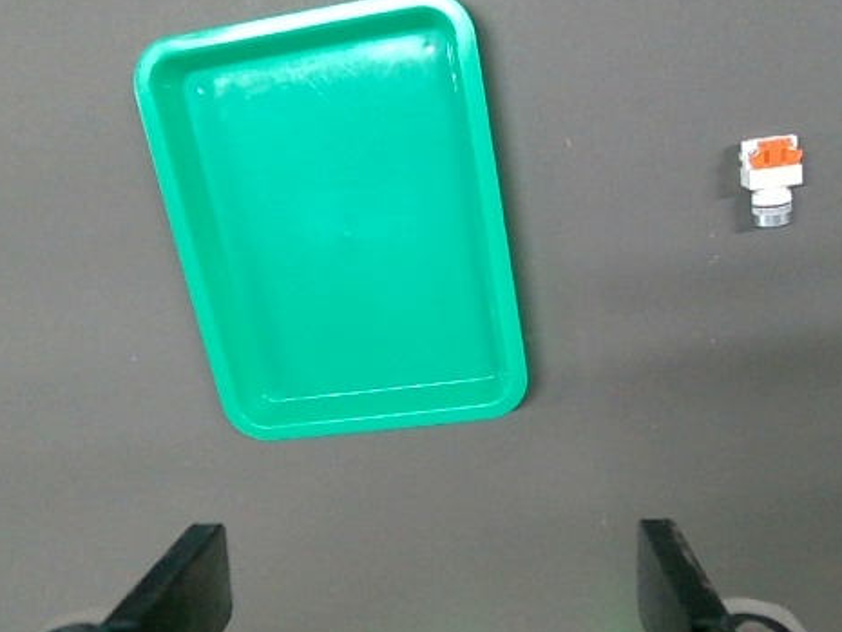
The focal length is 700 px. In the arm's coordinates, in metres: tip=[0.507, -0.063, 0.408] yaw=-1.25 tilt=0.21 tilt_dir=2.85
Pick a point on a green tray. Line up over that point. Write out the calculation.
Green tray: at (319, 140)
Going straight down, the gripper lands at: (528, 250)
Gap right in the image ≈ -0.162 m
Gap up in the image ≈ 0.089 m
Image right, in the arm's axes = (cos(yaw), sin(yaw)) = (cos(-1.25), sin(-1.25)) = (0.315, -0.949)
Image up, in the arm's axes = (-sin(yaw), cos(yaw)) = (0.949, 0.315)
Move = gap right × image right + gap up × image up = -0.162 × (0.315, -0.949) + 0.089 × (0.949, 0.315) = (0.033, 0.182) m
New position = tip + move = (0.507, -0.063) + (0.033, 0.182) = (0.540, 0.119) m
Distance to move = √(0.033² + 0.182²) = 0.185 m
Lined up before moving (within 0.02 m)? 0.185 ≥ 0.02, so no
